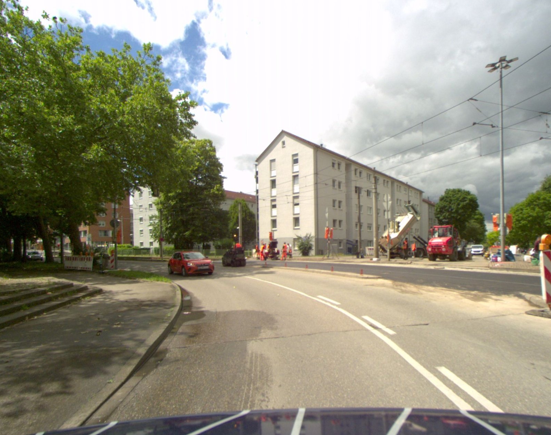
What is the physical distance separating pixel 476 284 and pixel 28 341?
12329mm

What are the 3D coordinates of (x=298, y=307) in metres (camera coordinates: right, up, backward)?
(0.64, -2.42, -8.15)

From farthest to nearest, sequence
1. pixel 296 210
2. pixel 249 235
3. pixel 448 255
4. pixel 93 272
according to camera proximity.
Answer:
pixel 249 235
pixel 296 210
pixel 93 272
pixel 448 255

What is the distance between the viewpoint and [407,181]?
227ft

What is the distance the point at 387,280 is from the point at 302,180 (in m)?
29.6

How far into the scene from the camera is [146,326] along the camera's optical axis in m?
6.64

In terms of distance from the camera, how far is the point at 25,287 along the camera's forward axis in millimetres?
10894

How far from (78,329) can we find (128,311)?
186 centimetres

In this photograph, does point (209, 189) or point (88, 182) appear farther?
point (209, 189)

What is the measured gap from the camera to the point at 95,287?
1347cm

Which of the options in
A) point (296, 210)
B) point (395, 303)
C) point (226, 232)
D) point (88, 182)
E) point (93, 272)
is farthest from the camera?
point (226, 232)

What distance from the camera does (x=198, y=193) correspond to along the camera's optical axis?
51.1 metres

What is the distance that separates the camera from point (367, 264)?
21426 mm

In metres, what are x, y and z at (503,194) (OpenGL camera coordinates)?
(13.85, 1.41, -18.00)

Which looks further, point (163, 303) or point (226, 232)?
point (226, 232)

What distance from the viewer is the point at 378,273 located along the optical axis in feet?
51.3

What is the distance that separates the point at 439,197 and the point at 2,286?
74439mm

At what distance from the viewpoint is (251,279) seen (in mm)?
16068

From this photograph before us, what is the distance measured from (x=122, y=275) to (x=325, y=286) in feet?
40.4

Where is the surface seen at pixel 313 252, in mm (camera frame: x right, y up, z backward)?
(5051, -4532, -39101)

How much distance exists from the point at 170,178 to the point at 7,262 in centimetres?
2251

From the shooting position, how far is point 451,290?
939 centimetres

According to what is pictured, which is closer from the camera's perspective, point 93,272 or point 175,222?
point 93,272
